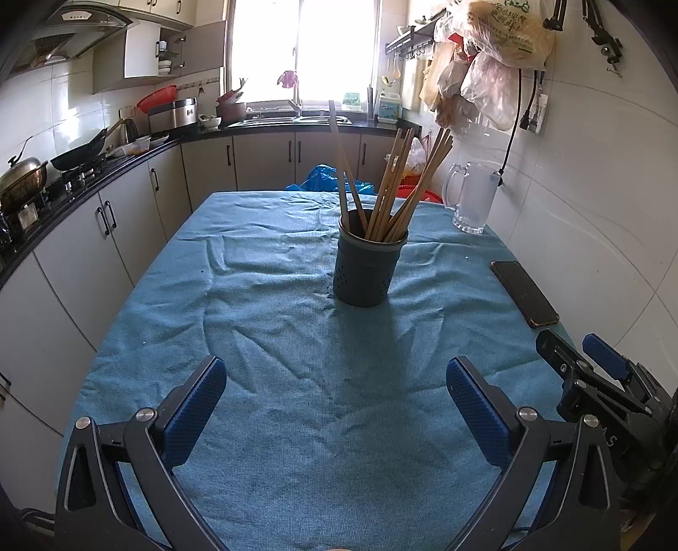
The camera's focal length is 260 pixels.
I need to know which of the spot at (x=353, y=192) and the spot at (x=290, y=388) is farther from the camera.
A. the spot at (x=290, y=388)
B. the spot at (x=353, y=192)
B.
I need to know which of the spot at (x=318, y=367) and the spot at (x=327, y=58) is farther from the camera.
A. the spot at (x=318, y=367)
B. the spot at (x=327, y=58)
B.
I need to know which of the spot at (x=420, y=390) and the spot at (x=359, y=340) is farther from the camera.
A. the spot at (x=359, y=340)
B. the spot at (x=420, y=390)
A.
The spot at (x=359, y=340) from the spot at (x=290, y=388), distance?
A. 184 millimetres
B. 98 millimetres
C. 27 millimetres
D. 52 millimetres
B.
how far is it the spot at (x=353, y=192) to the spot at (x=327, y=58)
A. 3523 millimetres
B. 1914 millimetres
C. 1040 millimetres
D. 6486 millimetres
B.
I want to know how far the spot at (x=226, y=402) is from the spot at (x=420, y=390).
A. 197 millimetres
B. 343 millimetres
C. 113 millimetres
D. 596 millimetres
A.
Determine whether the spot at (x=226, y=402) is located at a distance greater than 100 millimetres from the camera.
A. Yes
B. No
A.
